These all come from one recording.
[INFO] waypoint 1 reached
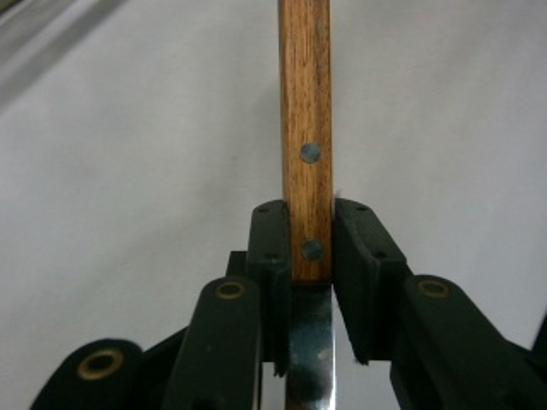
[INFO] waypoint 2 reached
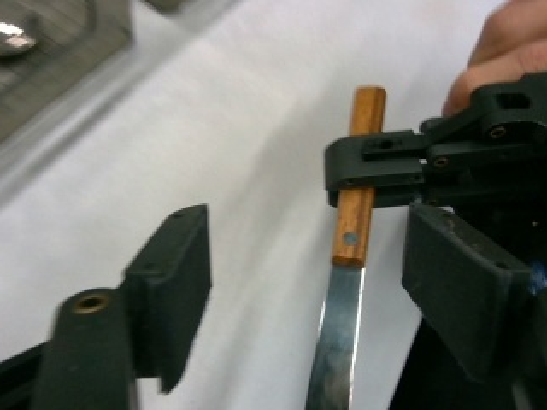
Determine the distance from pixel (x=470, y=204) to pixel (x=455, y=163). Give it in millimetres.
29

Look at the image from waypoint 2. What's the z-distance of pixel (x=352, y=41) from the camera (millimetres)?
293

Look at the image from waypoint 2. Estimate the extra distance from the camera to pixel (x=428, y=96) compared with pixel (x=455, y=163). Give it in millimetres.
144

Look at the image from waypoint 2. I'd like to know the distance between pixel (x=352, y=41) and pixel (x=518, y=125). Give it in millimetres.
196

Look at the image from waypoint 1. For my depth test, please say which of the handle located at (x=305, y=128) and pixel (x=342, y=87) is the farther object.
pixel (x=342, y=87)

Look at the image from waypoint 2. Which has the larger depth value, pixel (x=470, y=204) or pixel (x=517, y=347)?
pixel (x=470, y=204)

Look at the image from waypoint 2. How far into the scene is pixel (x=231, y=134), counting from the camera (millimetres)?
230

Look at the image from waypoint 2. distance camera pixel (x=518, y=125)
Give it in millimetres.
128

